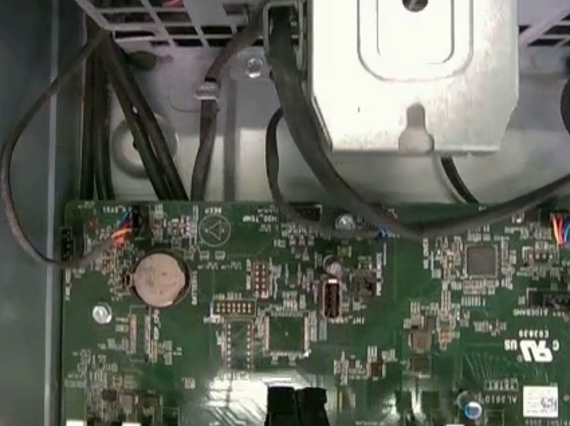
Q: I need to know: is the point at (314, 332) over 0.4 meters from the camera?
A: No.
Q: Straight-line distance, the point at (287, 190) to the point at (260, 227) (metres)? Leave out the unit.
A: 0.021
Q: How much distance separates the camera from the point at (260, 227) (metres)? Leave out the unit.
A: 0.206
